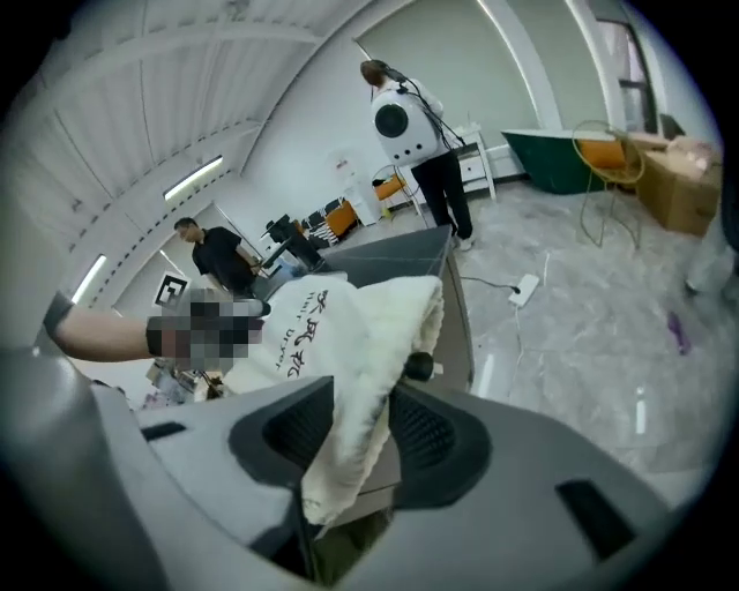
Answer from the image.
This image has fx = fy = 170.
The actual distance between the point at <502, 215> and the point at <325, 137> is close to 2.77 m.
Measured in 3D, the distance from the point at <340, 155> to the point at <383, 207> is 1.11 m.
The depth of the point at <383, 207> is 2.73 m.
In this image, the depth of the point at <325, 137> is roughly 2.22 m.
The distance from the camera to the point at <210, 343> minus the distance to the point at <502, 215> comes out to -1.05 m.
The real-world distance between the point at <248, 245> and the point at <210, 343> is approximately 4.66 m.
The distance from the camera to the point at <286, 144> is 2.52 m.
